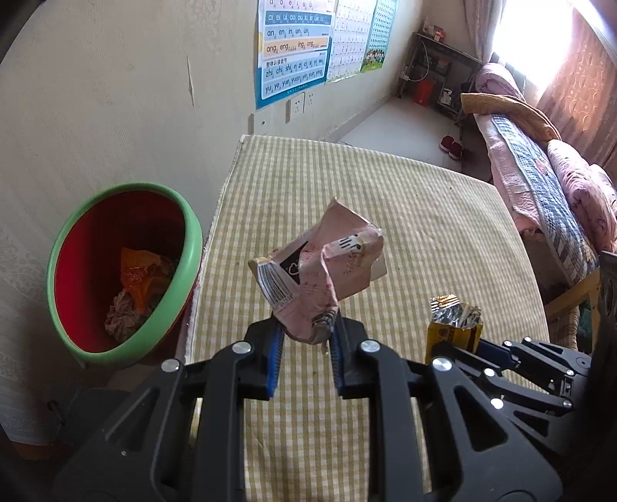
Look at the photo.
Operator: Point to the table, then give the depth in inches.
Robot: [386, 201], 12.7 inches
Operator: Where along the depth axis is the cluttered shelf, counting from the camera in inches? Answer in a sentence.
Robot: Measured from the camera, the cluttered shelf is 63.2 inches away.
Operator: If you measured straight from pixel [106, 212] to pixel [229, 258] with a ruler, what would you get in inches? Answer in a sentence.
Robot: The Euclidean distance from pixel [106, 212] to pixel [229, 258] measures 8.8 inches.
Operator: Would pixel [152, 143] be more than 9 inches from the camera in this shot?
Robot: Yep.
